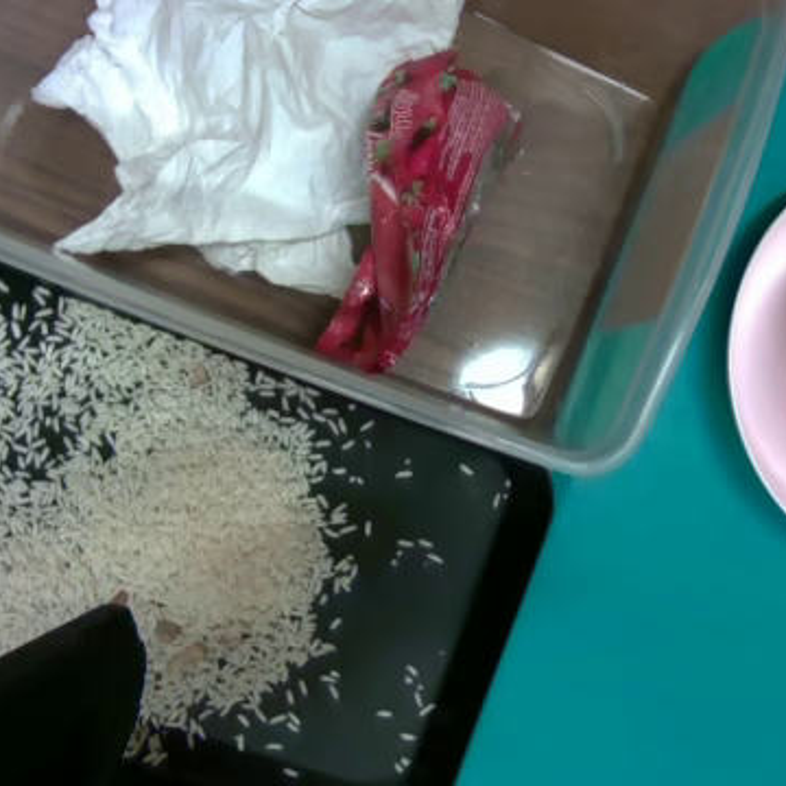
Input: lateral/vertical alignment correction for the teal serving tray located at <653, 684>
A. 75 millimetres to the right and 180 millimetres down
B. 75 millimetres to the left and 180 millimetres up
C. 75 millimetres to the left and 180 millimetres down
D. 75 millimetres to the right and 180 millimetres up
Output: A
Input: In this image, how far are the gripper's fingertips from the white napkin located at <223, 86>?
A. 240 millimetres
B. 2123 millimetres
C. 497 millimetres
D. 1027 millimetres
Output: A
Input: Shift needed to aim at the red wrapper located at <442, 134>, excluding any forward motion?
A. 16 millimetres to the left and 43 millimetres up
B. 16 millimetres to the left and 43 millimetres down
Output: A
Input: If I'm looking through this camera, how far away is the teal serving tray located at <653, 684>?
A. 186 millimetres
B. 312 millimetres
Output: B
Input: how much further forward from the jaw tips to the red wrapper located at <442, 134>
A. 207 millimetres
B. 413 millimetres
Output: A
